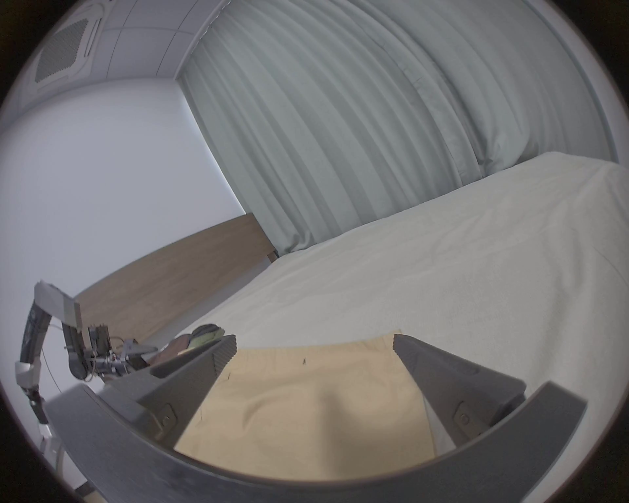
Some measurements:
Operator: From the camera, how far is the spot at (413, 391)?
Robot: 11 cm.
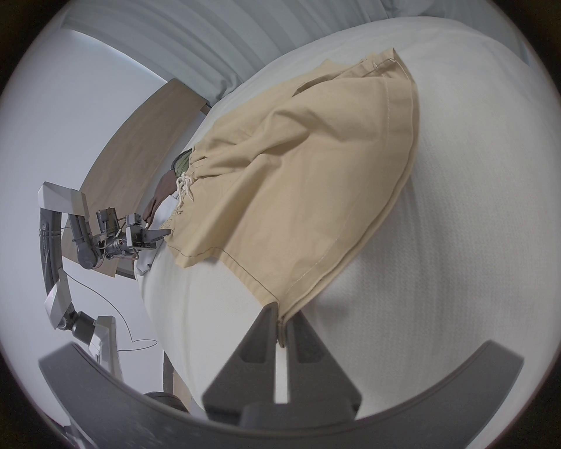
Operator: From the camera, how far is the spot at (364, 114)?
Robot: 9 cm.
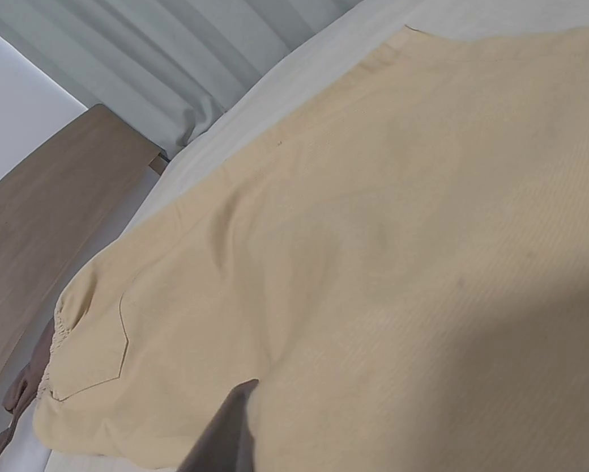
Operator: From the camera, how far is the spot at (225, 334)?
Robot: 13 cm.
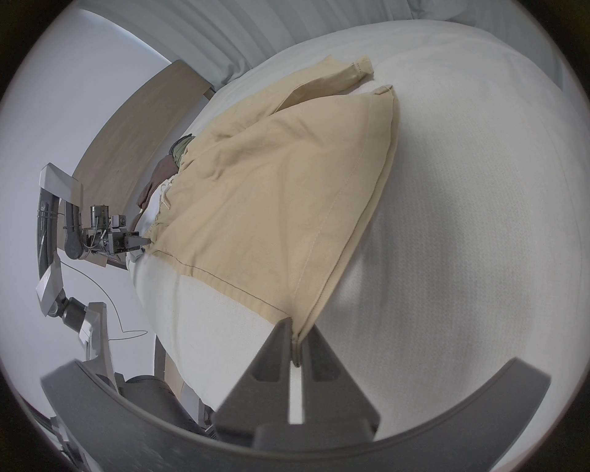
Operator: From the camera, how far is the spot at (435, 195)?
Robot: 8 cm.
